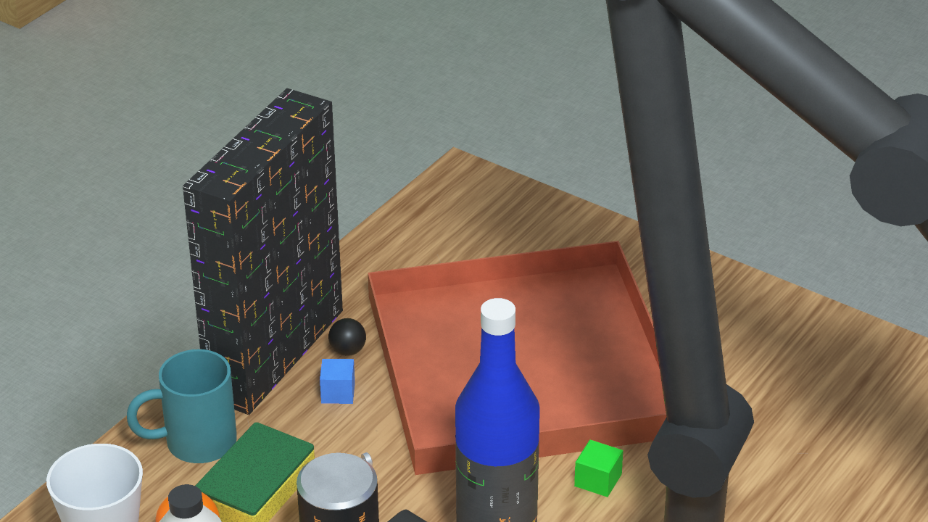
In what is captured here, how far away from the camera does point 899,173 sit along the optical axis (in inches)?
62.22

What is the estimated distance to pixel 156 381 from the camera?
11.604 feet

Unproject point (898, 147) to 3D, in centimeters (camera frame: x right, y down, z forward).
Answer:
(32.1, -8.4, 156.8)

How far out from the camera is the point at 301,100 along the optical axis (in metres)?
2.138

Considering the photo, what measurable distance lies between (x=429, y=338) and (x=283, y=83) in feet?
6.708

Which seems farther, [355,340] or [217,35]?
[217,35]

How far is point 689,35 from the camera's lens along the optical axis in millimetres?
4373

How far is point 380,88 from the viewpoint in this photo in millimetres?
4222

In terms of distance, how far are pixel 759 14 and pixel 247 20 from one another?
9.660 feet

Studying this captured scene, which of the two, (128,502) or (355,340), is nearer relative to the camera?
(128,502)

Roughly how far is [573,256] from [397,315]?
0.209 m

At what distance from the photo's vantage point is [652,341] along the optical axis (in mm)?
2240

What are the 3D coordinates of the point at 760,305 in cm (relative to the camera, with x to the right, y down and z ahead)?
(32.3, 4.8, 231.2)

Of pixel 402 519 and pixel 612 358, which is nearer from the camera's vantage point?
pixel 402 519

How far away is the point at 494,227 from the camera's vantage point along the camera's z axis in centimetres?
242.4

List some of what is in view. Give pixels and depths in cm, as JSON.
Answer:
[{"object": "sponge", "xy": [256, 474], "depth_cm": 206.1}]

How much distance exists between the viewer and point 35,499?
2.083 metres

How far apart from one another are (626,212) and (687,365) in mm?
2127
